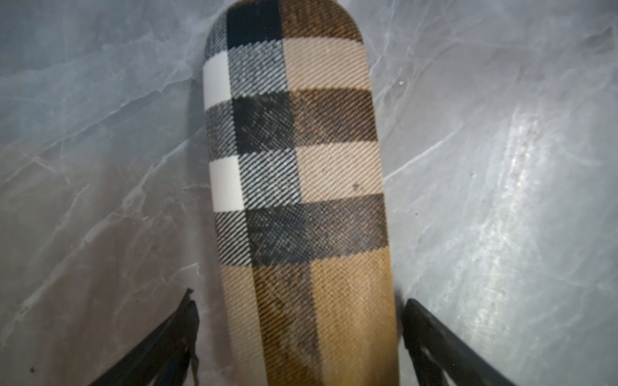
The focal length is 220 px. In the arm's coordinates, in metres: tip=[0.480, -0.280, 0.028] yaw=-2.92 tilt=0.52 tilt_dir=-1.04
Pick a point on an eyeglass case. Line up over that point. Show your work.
Eyeglass case: pixel (294, 167)
Going straight down, the gripper lands at: (302, 311)
Offset right in the image ~ 0.003 m
Offset up in the image ~ 0.056 m
Image right, in the arm's axes = (cos(yaw), sin(yaw)) = (cos(-2.92), sin(-2.92)) = (-0.976, -0.220)
Image up, in the arm's axes = (-sin(yaw), cos(yaw)) = (0.220, -0.976)
Move = offset right * image right + offset up * image up = 0.003 * (-0.976, -0.220) + 0.056 * (0.220, -0.976) = (0.009, -0.055) m
Goal = tip + move = (0.480, -0.280) + (0.009, -0.055) = (0.489, -0.335) m
Distance to move = sqrt(0.009**2 + (-0.055)**2) = 0.056 m
Already lined up (within 0.02 m)? 0.056 >= 0.02, so no
